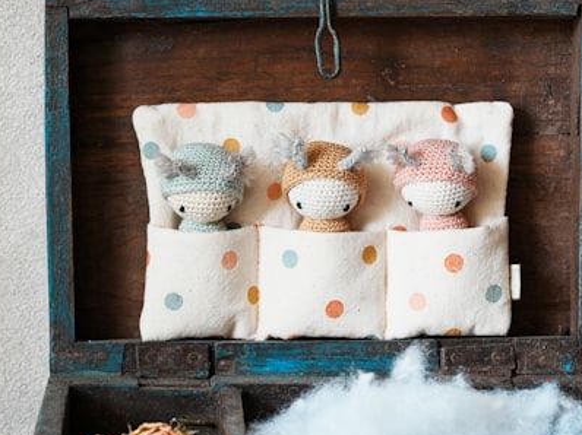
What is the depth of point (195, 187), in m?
0.73
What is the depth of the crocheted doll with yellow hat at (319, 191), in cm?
73.2
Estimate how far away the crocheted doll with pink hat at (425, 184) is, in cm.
72.7
